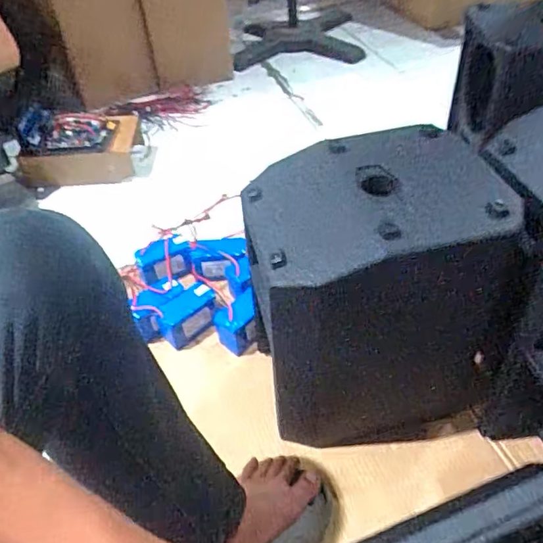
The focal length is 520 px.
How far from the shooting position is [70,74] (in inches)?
72.73

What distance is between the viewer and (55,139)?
131.1cm

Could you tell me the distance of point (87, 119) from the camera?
1340 mm

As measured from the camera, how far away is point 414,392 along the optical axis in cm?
73.2

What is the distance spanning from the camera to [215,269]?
1060mm

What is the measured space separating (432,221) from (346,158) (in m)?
0.157

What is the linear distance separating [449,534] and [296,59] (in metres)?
1.764

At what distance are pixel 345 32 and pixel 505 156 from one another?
1.747 m

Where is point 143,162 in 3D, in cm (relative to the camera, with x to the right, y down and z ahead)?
(-35.9, -30.7, 144.8)

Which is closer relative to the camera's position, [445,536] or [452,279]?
[445,536]

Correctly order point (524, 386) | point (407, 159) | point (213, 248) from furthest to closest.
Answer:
point (213, 248) → point (524, 386) → point (407, 159)

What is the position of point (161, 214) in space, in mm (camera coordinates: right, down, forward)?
(-384, -198, 1800)

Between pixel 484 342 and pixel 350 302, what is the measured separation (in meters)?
0.192

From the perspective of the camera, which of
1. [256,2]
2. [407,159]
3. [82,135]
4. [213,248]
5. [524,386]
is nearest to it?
[407,159]

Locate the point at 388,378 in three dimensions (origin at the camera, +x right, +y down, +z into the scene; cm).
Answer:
(16.2, 14.8, 71.3)

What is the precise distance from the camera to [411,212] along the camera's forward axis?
59.6 cm

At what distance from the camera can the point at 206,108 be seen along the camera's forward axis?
1.657m

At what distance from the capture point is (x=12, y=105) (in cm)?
125.1

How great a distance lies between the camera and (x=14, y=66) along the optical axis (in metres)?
1.211

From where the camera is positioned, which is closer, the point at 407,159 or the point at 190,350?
the point at 407,159

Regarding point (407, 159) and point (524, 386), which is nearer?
point (407, 159)

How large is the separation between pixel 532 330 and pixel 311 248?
311 mm

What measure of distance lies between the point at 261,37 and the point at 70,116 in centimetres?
105.6
